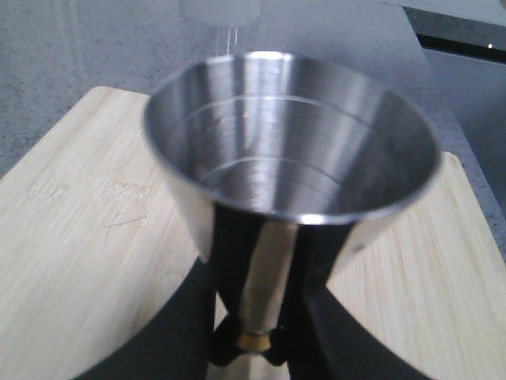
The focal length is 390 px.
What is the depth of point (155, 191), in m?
0.22
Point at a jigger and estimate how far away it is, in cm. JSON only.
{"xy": [290, 157], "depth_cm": 10.4}
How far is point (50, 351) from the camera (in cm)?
14.7
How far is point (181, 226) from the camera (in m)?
0.20
